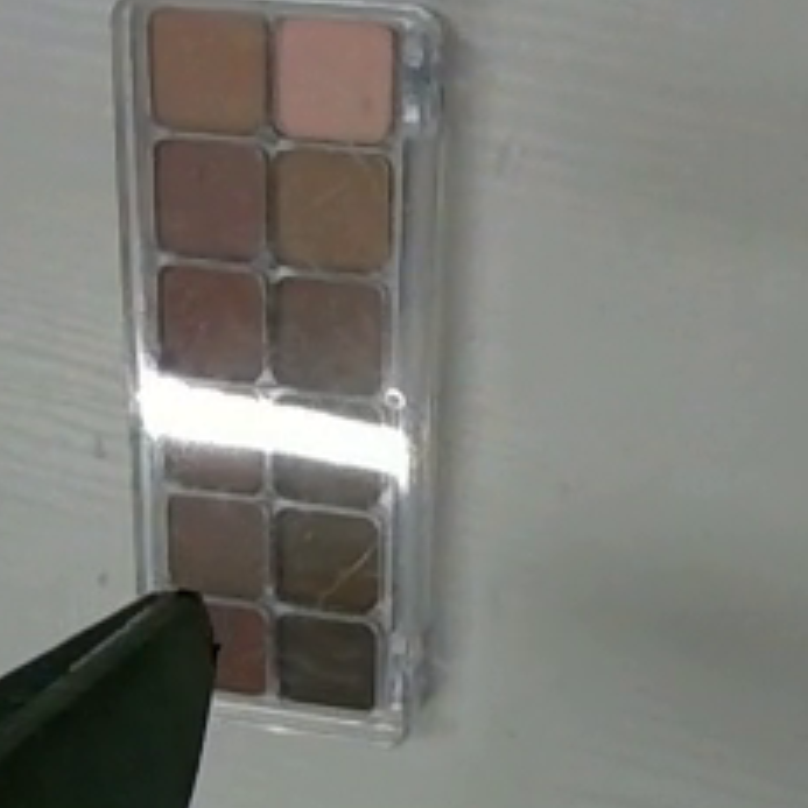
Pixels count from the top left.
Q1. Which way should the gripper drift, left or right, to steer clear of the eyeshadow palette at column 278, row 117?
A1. Right.

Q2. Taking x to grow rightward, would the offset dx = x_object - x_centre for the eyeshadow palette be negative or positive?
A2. Negative.

